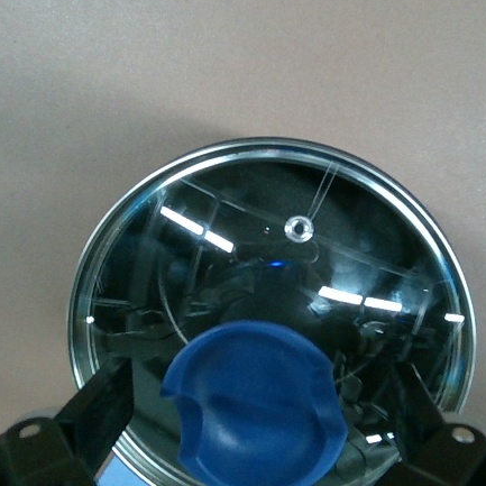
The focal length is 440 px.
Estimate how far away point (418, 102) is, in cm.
24.8
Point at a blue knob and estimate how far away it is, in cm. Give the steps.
Pixel: (255, 403)
Endpoints: (180, 428), (334, 387)
Size in the image = sqrt((334 - 180)**2 + (428 - 387)**2) = 159 px
True size ~ 5.0 cm
Depth = focal length * true size / size in the image = 440 * 5.0 / 159 = 13.8 cm
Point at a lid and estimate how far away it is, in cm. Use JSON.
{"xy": [263, 250], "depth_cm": 20.8}
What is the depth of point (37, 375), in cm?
28.5
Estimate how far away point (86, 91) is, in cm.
25.5
